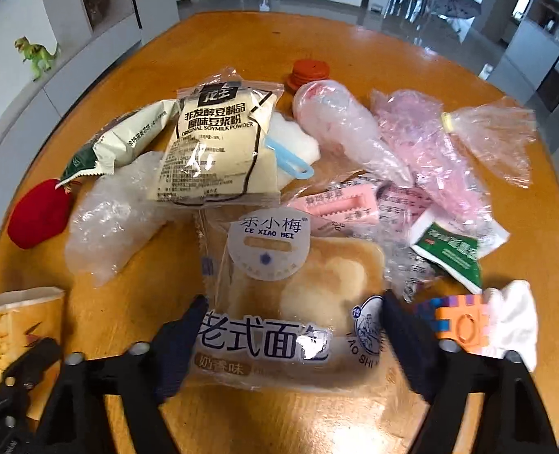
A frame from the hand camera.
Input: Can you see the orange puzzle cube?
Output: yes
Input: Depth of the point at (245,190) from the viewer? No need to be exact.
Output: It's roughly 11 cm from the lens.
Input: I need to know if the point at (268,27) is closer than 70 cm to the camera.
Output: yes
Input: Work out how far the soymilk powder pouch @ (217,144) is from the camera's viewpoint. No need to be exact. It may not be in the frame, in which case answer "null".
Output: 12 cm from the camera.
